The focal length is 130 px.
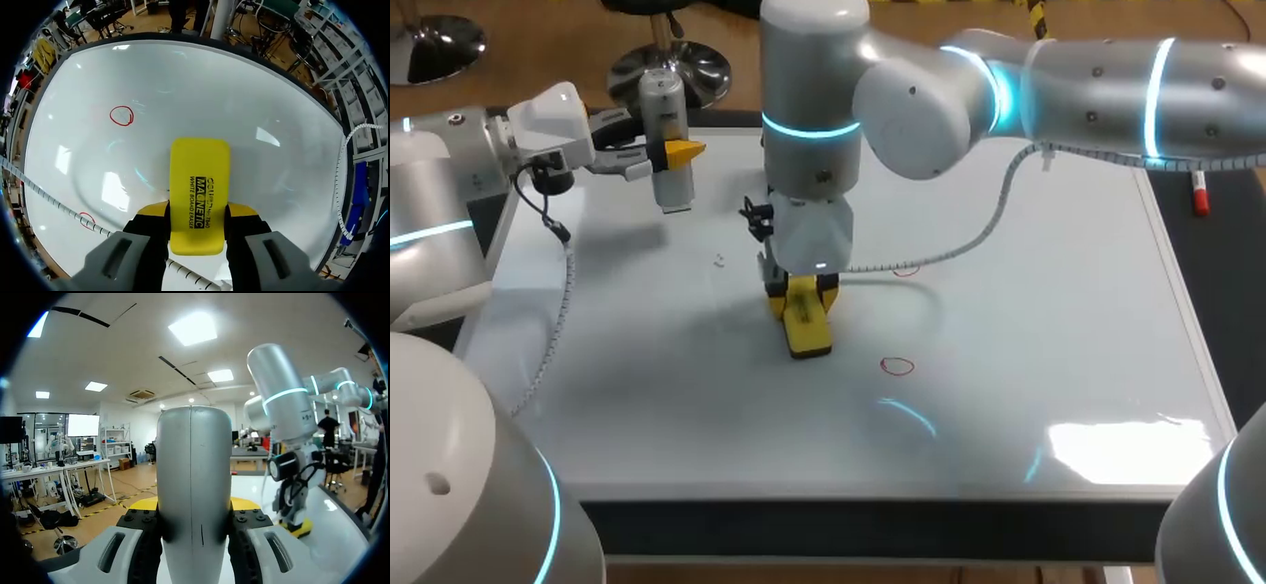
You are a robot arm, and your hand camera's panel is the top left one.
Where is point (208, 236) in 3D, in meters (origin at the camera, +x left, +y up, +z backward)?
(-0.009, -0.070, -0.085)

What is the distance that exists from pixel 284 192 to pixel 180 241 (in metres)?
0.136

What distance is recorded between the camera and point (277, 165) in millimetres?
136

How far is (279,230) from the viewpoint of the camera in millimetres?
119

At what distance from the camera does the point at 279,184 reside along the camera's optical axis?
0.131 metres

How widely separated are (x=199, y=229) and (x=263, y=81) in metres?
0.210

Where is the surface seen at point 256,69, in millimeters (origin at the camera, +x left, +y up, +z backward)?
(-97, 132, -165)

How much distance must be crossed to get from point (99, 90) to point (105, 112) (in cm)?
4.9

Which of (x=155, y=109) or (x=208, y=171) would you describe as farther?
(x=155, y=109)

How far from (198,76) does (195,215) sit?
15.9cm

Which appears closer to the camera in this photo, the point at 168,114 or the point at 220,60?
the point at 168,114

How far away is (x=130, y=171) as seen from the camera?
0.397 ft

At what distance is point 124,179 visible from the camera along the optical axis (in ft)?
0.390

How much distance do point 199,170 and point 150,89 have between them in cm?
12.0

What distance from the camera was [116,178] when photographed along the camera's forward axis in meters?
0.118

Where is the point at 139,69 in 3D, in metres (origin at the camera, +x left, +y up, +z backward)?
(0.084, 0.116, -0.147)

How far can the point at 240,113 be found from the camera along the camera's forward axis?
144mm

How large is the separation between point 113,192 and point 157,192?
53 millimetres

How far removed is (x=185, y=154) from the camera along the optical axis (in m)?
0.093

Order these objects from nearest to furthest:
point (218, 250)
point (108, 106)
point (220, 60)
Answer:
point (218, 250)
point (108, 106)
point (220, 60)

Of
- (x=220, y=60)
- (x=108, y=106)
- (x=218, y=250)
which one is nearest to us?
(x=218, y=250)

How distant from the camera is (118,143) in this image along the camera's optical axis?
12.5cm
